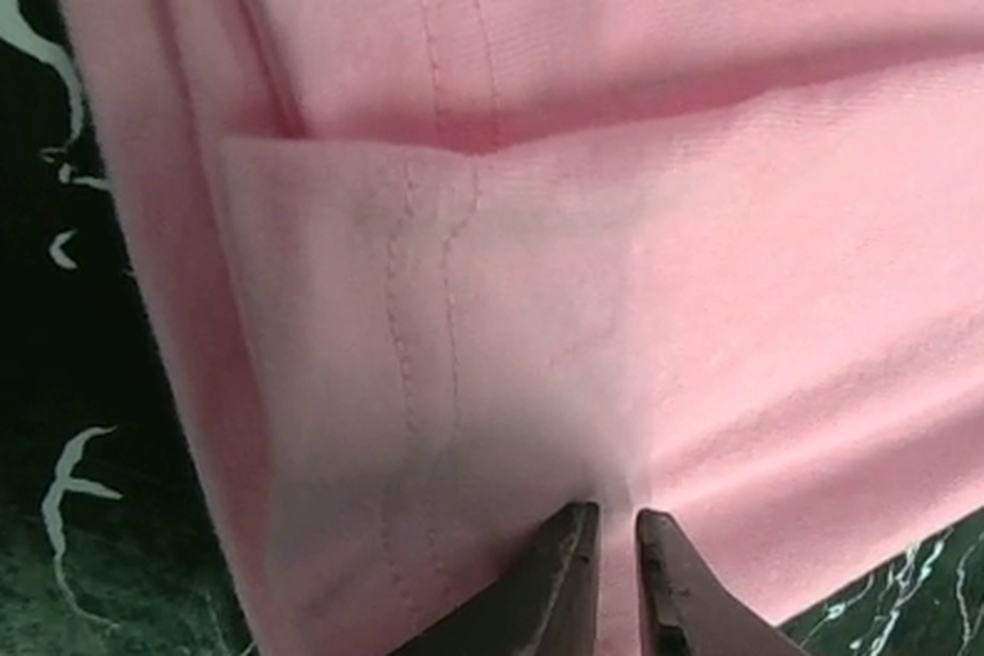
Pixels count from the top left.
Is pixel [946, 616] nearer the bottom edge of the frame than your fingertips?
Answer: yes
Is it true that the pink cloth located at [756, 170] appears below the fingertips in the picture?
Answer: no
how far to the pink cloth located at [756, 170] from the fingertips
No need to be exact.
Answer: 6 centimetres
